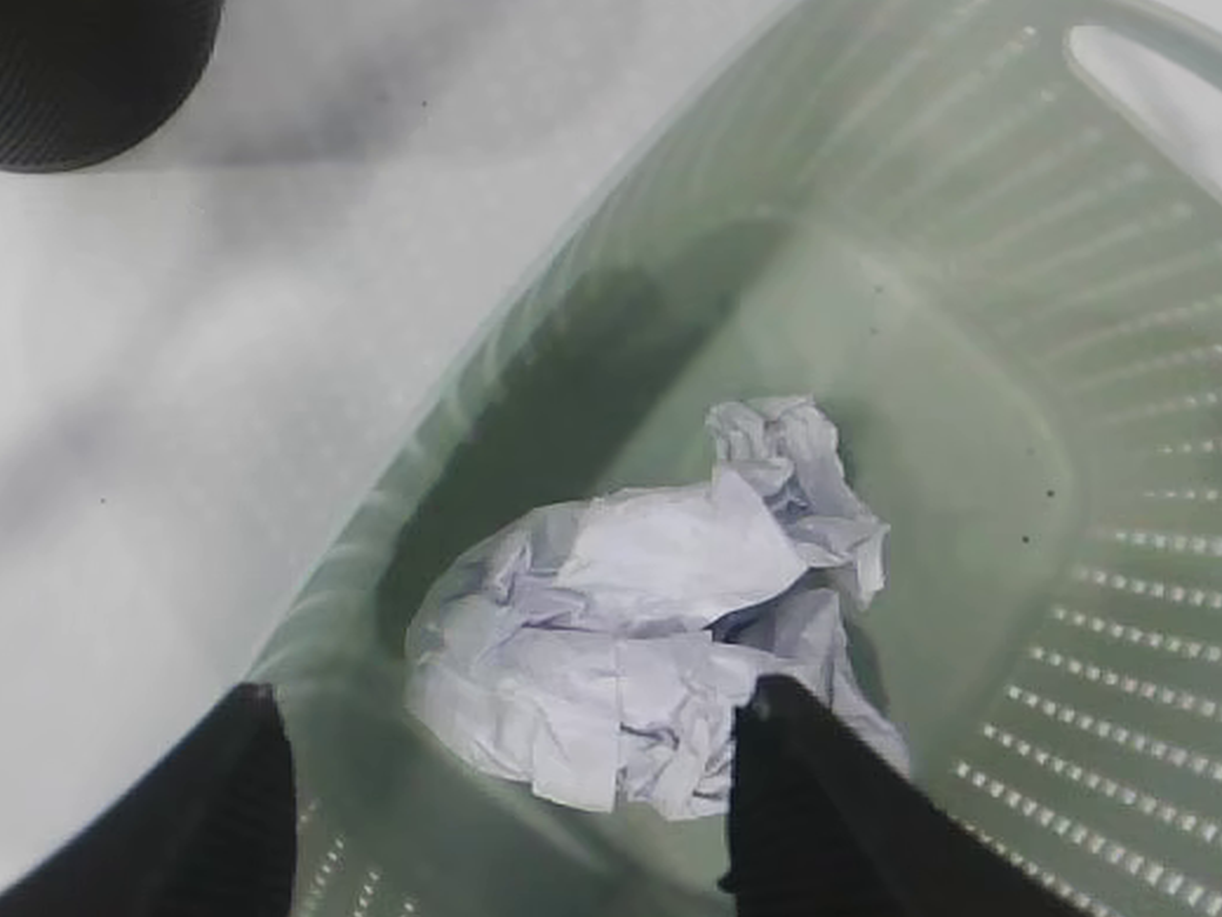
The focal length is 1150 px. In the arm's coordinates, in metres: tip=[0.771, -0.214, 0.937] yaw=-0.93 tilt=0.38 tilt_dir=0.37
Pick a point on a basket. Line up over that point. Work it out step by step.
Basket: at (1079, 518)
Where the gripper would land: (432, 547)
Offset right in the image ≈ 0.153 m
Offset up in the image ≈ 0.004 m
Image right, in the arm's axes = (cos(yaw), sin(yaw)) = (cos(-0.93), sin(-0.93)) = (0.598, -0.802)
Image up, in the arm's axes = (-sin(yaw), cos(yaw)) = (0.802, 0.598)
Move = offset right * image right + offset up * image up = 0.153 * (0.598, -0.802) + 0.004 * (0.802, 0.598) = (0.095, -0.120) m
Target = tip + move = (0.771, -0.214) + (0.095, -0.120) = (0.866, -0.334) m
Length of the move = sqrt(0.095^2 + (-0.120)^2) = 0.153 m
Lined up already (within 0.02 m)? 0.153 >= 0.02, so no
